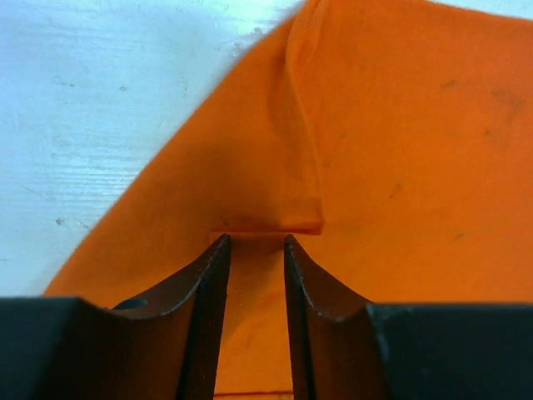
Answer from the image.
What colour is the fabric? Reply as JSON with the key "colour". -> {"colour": "orange"}
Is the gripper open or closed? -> The gripper is open.
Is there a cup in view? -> No, there is no cup in view.
Please estimate how far the spot at column 266, row 227 lies ahead of the gripper tips along its pointing axis. In centimeters, please. Return JSON. -> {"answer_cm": 1.5}
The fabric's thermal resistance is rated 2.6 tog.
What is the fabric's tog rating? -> The fabric is rated 2.6 tog.
distance left right from fingers to the spot at column 266, row 227? In centimeters, please. Return JSON. Use signs: + is right. -> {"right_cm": 0.6}
